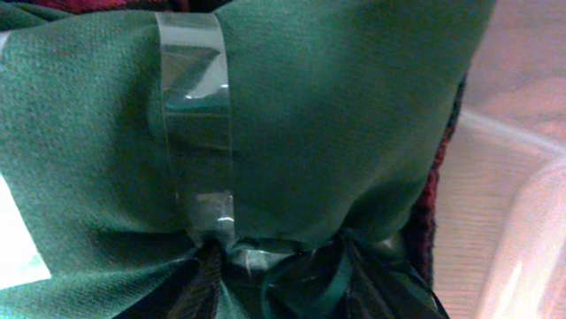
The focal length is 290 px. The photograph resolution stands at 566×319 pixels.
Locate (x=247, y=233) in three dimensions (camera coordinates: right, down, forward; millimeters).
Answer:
(-11, 25, 95)

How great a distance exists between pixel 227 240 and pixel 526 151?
0.573 ft

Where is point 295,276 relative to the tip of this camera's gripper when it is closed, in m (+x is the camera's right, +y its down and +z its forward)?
(0.005, 0.004, 0.001)

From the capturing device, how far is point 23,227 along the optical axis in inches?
3.36

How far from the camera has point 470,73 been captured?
0.150 metres

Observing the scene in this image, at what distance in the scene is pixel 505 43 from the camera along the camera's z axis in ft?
0.476

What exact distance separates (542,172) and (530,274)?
0.237 feet

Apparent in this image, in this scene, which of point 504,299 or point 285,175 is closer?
point 285,175

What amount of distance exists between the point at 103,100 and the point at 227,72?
0.122 ft

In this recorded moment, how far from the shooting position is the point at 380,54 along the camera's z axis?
0.307ft

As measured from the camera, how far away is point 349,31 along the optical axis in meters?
0.092

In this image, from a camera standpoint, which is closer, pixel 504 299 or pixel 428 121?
pixel 428 121

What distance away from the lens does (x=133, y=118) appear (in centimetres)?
8.6

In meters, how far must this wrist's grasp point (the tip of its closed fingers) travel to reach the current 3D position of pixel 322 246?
0.016

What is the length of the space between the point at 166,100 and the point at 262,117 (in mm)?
29

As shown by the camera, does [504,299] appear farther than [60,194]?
Yes

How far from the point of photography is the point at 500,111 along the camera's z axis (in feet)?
0.510

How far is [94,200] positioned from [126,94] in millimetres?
33

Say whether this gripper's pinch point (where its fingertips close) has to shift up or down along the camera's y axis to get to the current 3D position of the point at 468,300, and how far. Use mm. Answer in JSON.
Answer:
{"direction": "down", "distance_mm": 63}

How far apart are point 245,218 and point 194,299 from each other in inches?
1.27

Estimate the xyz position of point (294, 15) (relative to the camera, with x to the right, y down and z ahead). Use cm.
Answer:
(0.4, -4.6, 9.2)

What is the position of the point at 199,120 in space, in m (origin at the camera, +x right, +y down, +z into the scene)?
(-0.025, -0.011, 0.088)

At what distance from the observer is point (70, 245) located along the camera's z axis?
0.087m

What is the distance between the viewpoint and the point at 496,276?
0.618ft

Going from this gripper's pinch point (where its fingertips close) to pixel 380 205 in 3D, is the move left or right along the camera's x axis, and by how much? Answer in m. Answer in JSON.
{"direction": "right", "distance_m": 0.037}
